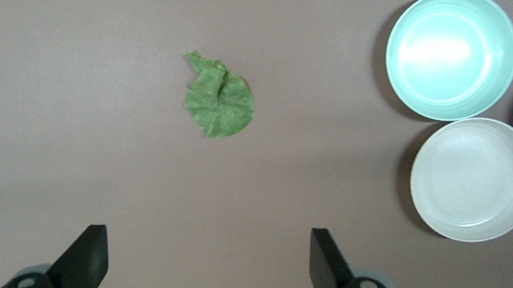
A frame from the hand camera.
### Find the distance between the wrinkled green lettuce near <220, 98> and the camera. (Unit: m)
I'd estimate 0.549 metres.

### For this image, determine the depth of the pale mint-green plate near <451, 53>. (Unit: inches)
21.2 inches, roughly.

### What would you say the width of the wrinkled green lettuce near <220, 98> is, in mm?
My estimate is 107 millimetres.

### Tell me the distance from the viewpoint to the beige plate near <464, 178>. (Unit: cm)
Roughly 55.3 centimetres from the viewpoint.

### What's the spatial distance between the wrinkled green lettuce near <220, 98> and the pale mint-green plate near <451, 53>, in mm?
It's about 370 millimetres.

